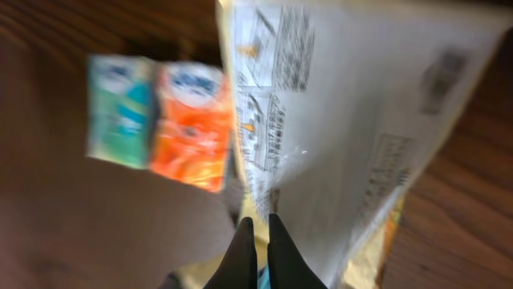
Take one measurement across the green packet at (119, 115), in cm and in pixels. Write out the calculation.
Actual size ~ 7.1 cm
Edge pixels: (119, 163), (121, 55)
Apparent size = sqrt((121 - 119)**2 + (163 - 55)**2) = 108 px
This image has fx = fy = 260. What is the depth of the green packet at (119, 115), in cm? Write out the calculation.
Distance = focal length * actual size / apparent size = 260 * 7.1 / 108 = 17.1 cm
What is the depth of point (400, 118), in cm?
9.7
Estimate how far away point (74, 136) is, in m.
0.23
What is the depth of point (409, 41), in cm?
9.3
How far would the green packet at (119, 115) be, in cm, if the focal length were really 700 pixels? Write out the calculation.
Distance = focal length * actual size / apparent size = 700 * 7.1 / 108 = 46.0 cm
